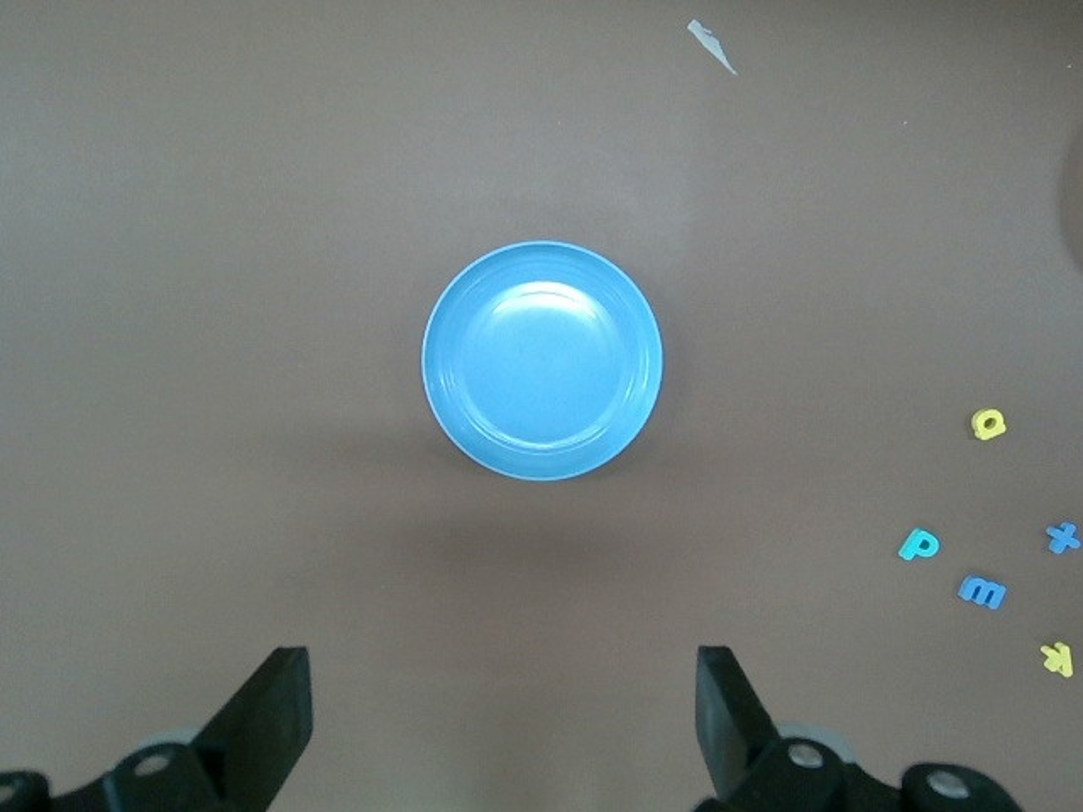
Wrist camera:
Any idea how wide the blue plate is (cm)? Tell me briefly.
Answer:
Side to side, the width of the blue plate is about 19.7 cm.
